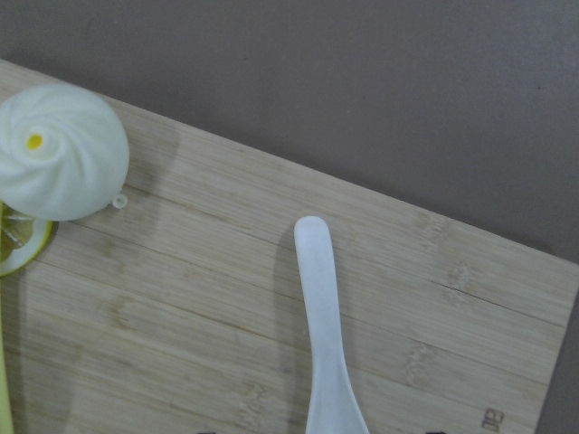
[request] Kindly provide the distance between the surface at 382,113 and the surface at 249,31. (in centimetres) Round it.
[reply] Just about 8 centimetres.
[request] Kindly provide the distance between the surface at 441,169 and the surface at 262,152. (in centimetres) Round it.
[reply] Just about 10 centimetres.
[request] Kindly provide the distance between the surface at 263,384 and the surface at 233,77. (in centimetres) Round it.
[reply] Just about 16 centimetres.
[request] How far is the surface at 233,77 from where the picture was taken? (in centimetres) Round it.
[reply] Approximately 22 centimetres.
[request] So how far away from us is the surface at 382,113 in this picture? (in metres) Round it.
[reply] About 0.23 metres.
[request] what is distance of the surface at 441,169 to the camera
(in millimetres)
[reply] Maybe 230 millimetres.
